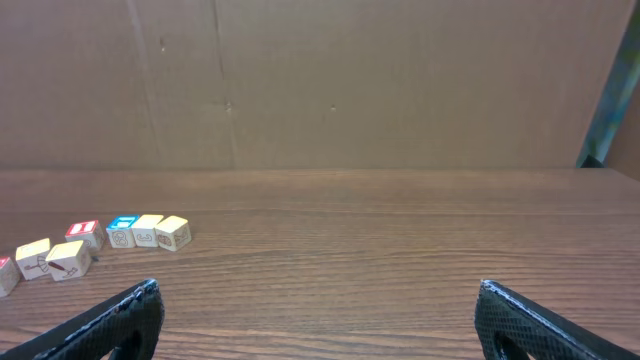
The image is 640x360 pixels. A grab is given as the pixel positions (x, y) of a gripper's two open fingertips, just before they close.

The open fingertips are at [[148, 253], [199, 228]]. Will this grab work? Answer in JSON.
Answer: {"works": true}

